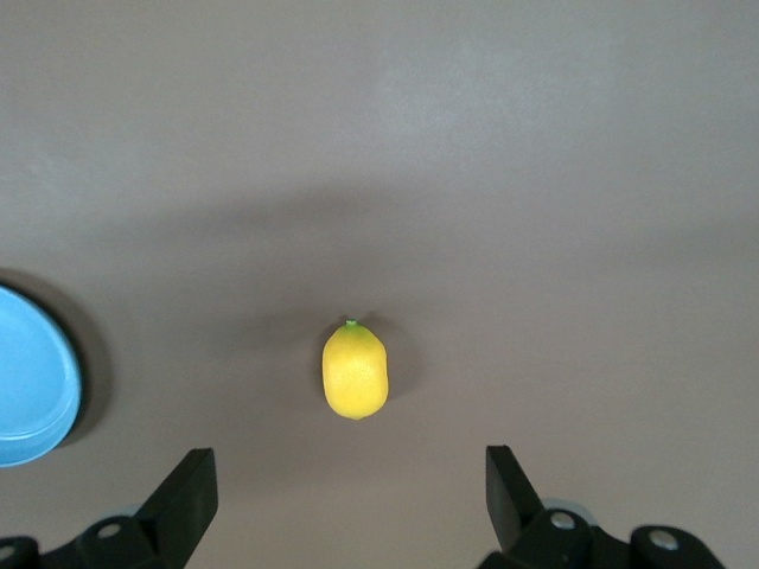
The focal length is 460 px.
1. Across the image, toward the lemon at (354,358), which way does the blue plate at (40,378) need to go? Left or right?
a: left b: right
b
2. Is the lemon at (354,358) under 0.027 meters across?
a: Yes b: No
b
